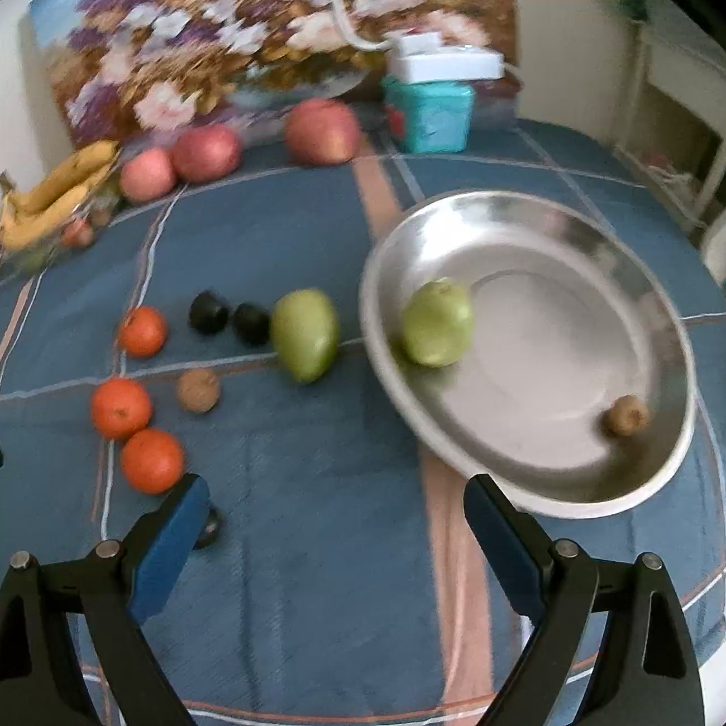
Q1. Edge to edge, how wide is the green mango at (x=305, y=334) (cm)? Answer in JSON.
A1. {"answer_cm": 3.7}

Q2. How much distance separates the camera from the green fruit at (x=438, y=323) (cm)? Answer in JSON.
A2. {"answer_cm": 15.3}

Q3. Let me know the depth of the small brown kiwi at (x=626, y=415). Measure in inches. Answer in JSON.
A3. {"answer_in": 5.5}

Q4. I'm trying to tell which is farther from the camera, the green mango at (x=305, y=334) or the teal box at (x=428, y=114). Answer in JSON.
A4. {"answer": "teal box"}

